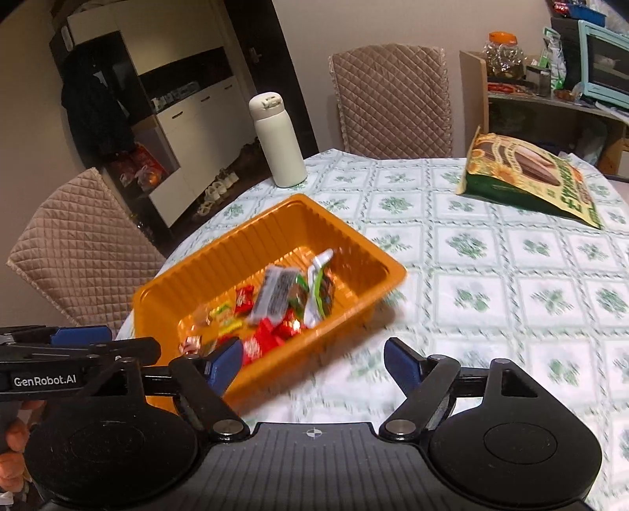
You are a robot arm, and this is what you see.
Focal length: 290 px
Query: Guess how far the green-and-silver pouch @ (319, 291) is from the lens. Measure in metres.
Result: approximately 0.310 metres
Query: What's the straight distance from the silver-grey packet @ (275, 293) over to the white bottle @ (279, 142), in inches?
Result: approximately 12.1 inches
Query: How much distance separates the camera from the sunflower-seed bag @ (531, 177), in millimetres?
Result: approximately 342 millimetres
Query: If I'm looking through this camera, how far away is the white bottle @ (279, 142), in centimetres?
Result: approximately 49.6 centimetres
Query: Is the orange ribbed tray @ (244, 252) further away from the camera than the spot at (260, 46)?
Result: no
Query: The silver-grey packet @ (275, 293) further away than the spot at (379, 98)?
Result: no
